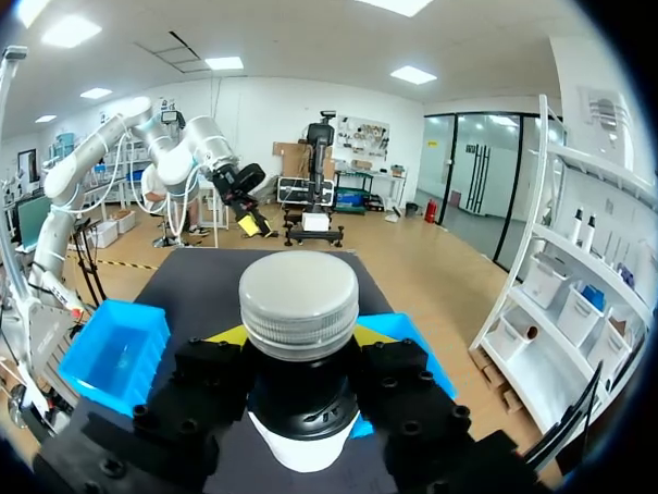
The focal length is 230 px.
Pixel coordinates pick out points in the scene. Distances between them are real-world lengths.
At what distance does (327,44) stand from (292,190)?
2.34m

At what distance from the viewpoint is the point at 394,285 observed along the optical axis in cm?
213.1

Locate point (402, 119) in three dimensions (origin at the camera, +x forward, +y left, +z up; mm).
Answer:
(4148, -1611, 2673)

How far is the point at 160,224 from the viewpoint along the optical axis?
8.721ft

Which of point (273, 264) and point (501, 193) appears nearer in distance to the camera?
point (273, 264)

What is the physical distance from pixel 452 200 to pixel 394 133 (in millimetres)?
1834

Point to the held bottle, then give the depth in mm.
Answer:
(300, 417), 78 mm

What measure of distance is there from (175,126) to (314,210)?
10.225 feet

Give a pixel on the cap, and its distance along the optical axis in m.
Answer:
(300, 303), 0.073 m

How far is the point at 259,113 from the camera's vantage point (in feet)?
11.82

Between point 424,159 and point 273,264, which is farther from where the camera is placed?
point 424,159

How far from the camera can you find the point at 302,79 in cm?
347.7

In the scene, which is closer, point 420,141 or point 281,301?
point 281,301

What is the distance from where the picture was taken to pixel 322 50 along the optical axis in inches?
91.06

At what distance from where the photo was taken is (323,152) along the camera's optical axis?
7.930 ft

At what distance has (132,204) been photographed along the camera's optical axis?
330.8 centimetres

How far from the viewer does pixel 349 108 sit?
389.2 centimetres

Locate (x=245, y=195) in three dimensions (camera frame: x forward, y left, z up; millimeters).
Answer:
(504, 195, 121)

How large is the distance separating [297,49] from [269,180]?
2443 mm
